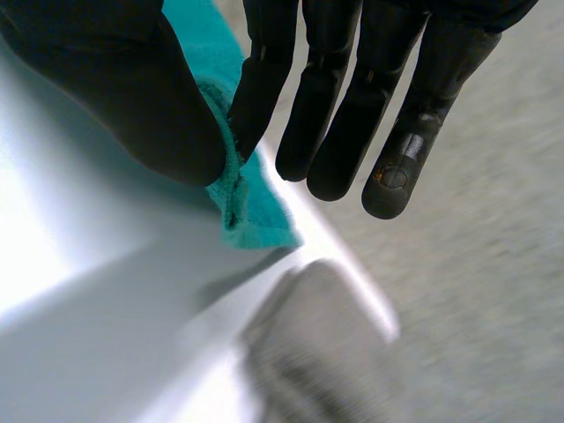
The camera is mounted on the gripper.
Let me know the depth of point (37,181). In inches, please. Around 9.5 in
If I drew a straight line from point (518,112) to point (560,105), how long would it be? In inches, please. Around 2.0 in
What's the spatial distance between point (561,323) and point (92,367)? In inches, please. Around 26.4 in
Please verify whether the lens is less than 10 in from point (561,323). No
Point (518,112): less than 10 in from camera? No
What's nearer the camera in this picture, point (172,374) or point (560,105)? Point (172,374)
